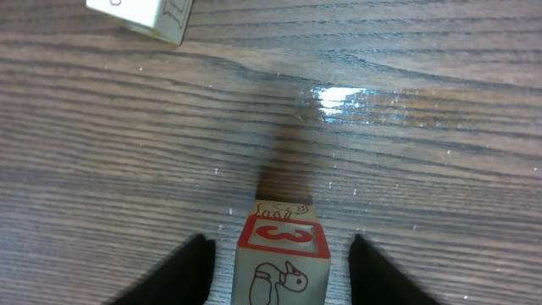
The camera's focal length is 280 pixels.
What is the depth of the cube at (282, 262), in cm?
8.7
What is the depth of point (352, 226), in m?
0.14
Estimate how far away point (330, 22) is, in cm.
13.2
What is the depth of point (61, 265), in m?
0.16
